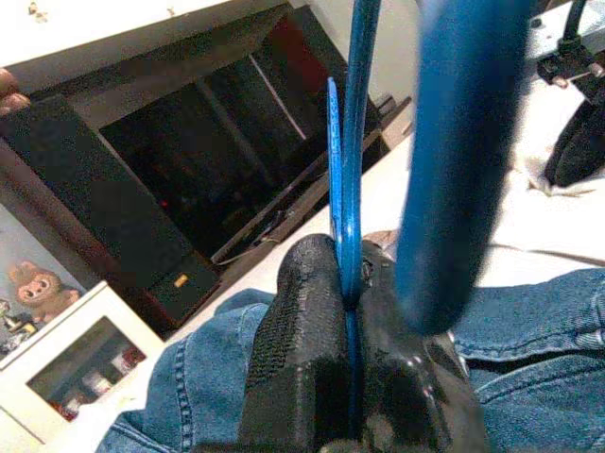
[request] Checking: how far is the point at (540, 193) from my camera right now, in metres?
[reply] about 0.288 metres
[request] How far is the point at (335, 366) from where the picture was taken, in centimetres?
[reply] about 6.0 centimetres
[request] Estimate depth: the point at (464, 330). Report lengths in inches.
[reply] about 9.1 inches
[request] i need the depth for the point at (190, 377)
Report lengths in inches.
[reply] about 11.2 inches
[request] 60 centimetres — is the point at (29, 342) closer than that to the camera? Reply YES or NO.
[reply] NO
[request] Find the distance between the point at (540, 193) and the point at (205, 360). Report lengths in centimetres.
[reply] about 28.1 centimetres
